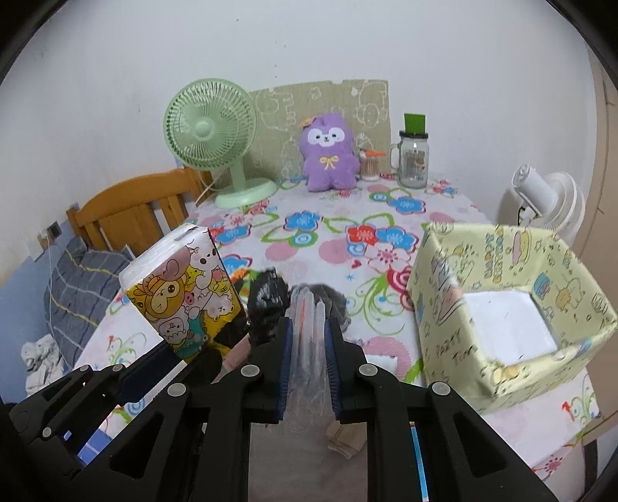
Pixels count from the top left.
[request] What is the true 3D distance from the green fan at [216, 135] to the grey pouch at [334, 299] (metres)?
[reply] 0.406 m
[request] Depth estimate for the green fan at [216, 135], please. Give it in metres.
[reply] 0.408 m
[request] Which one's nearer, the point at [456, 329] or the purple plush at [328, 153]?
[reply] The point at [456, 329]
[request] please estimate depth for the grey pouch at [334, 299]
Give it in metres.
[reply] 0.226 m
